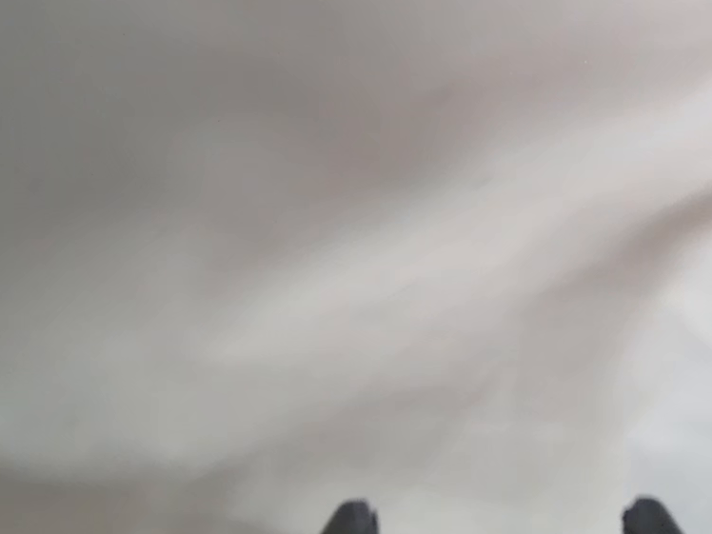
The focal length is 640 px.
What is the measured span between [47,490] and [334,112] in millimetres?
98

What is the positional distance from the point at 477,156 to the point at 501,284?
3.2 centimetres

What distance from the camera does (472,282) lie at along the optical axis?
165 mm

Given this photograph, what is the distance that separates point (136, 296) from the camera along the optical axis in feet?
0.51

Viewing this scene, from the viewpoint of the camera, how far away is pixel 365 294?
0.533ft

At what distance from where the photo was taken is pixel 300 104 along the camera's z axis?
149 millimetres

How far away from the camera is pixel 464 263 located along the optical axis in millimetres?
163

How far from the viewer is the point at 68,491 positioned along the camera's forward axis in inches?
6.35

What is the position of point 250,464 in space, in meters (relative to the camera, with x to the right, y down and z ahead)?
(-0.023, 0.043, 0.169)

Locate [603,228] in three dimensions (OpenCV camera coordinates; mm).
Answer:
(68, -10, 165)

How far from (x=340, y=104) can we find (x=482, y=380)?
0.08m

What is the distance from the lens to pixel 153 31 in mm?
141

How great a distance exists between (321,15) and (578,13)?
0.215ft

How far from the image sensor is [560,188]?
0.16 m

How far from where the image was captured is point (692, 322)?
0.18 metres

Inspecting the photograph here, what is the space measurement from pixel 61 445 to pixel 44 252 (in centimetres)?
4.0

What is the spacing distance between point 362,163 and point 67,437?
84 mm

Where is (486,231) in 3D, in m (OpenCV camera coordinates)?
(0.035, -0.009, 0.162)
